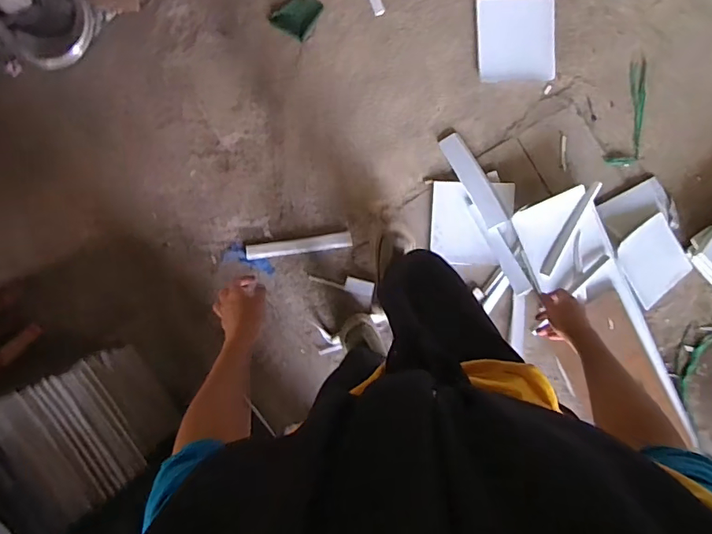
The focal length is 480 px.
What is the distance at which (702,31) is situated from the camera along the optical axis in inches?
52.41

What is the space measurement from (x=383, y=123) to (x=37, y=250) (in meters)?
0.976

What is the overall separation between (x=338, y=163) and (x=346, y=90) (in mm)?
201

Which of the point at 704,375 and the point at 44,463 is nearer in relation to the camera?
the point at 44,463

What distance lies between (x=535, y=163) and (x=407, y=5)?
568 mm

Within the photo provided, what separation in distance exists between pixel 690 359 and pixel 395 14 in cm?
129.3

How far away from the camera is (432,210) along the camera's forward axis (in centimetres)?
133.6

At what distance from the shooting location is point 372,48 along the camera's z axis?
1.329m

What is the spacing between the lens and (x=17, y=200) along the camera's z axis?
1.315 m

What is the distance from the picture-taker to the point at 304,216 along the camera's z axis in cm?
133.6

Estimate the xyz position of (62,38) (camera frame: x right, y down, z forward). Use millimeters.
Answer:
(-734, -574, 1263)

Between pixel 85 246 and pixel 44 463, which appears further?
pixel 85 246

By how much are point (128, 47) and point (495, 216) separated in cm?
107.0

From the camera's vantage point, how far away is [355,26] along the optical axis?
1.323 metres

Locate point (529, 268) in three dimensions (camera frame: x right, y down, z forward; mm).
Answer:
(474, 3, 1279)

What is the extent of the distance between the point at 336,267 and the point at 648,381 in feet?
2.939

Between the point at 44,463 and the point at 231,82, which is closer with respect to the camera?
the point at 44,463

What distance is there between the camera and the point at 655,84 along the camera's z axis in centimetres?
131.2

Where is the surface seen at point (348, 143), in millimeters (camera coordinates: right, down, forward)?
(-19, -343, 1341)

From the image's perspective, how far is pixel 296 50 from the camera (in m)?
1.317

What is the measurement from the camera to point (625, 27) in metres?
1.320
